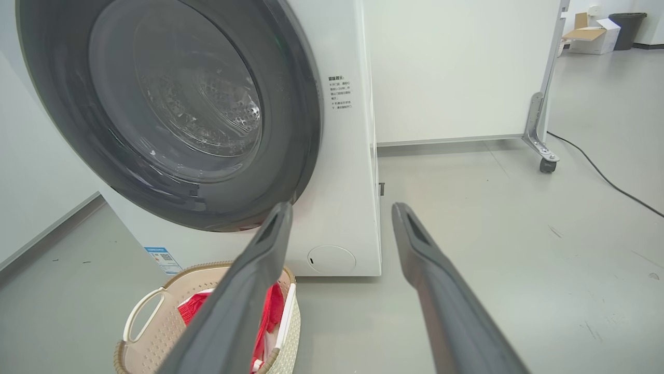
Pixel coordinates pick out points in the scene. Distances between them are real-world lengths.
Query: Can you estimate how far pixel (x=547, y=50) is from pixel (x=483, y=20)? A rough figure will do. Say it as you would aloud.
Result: two hundred forty-two millimetres
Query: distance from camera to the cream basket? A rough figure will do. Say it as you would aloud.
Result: four hundred ninety-seven millimetres
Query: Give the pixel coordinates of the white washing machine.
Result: (x=342, y=171)
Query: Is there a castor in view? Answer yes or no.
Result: yes
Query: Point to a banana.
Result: no banana visible
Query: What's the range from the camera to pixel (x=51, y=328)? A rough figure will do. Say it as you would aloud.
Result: six hundred sixty-nine millimetres
